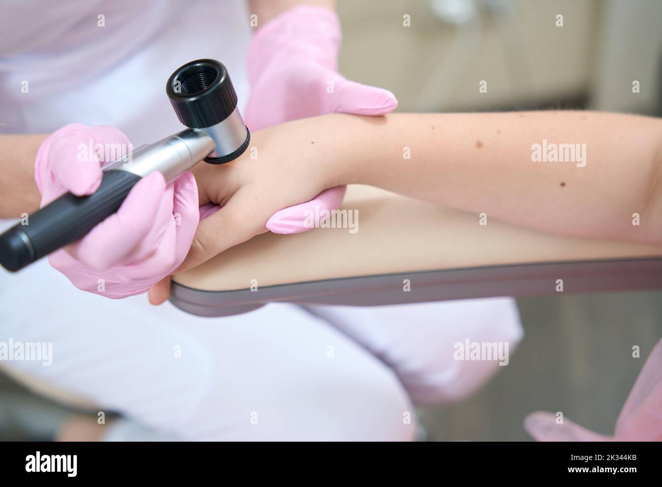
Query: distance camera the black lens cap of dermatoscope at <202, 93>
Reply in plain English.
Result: I'd estimate 39.8 cm.
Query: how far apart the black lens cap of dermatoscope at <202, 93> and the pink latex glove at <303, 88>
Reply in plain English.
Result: Roughly 15.6 cm in a straight line.
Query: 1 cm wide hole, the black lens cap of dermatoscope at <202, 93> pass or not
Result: No.
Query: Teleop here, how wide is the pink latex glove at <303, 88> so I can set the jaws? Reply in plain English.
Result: Roughly 10.4 cm.
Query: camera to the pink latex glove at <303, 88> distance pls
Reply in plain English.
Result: Its depth is about 54.3 cm.
